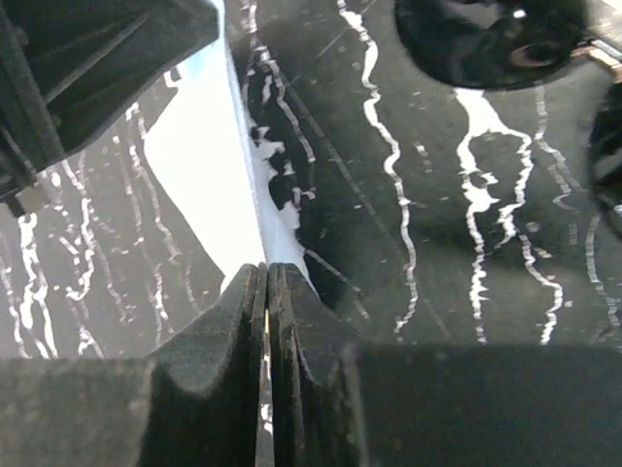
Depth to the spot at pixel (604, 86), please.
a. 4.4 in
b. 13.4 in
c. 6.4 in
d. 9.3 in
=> c. 6.4 in
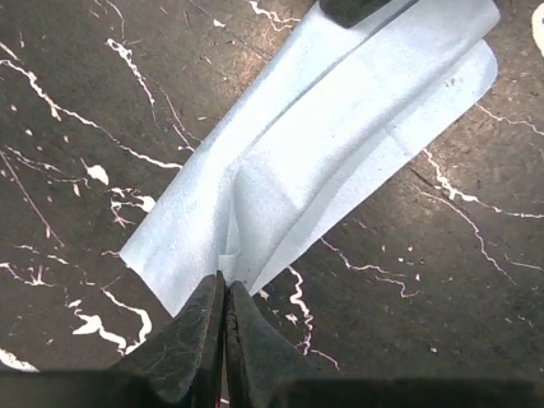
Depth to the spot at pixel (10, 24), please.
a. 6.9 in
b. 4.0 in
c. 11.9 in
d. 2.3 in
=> a. 6.9 in
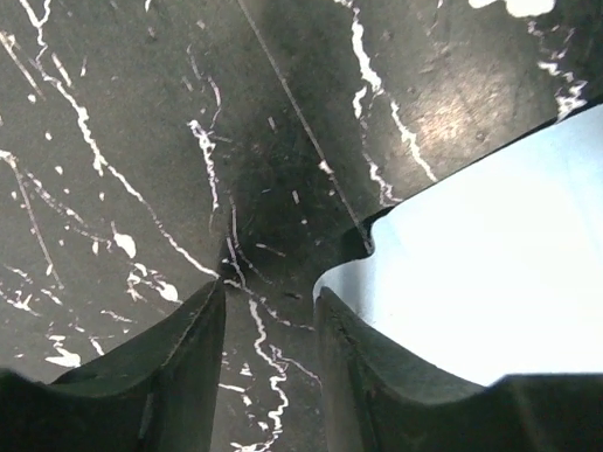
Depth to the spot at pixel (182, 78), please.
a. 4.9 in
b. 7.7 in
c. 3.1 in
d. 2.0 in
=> a. 4.9 in
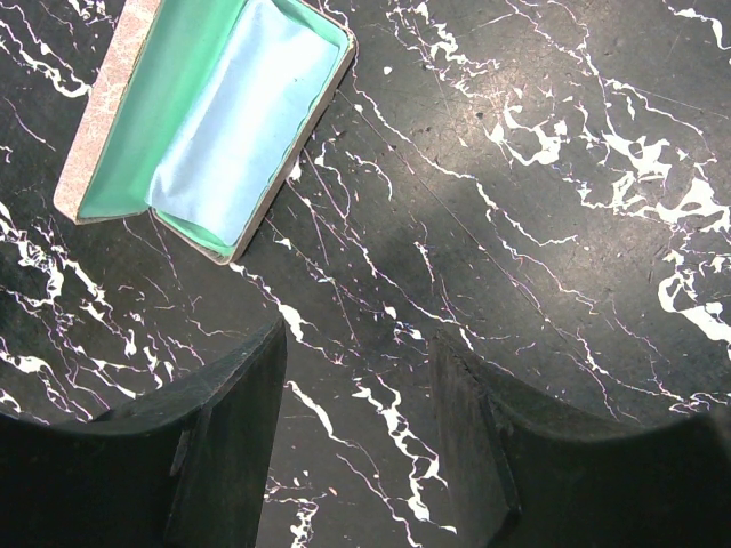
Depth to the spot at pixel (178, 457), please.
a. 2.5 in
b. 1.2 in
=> a. 2.5 in
